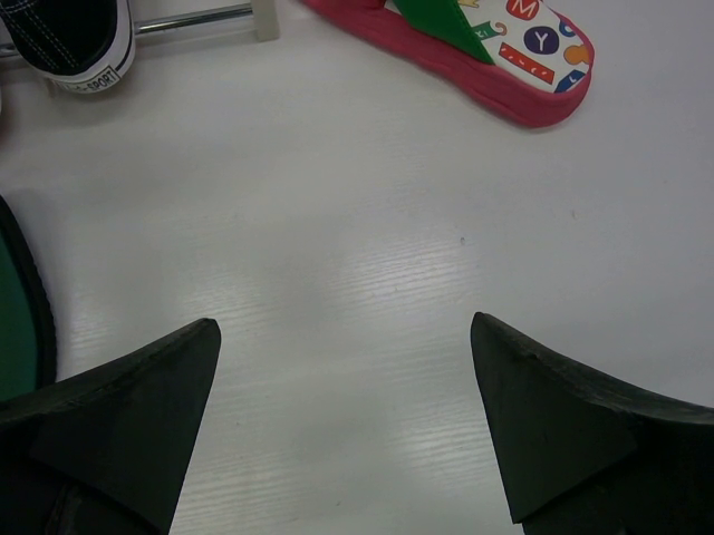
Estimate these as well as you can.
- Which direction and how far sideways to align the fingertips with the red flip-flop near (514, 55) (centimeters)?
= 11.7 right
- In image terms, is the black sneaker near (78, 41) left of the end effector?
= yes
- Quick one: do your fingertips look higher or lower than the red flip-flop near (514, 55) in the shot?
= lower
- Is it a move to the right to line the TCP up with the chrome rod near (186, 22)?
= no
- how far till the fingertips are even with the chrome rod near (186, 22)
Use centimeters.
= 25.6
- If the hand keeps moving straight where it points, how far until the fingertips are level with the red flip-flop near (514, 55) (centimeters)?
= 23.5
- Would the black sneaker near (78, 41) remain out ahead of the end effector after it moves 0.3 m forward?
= no
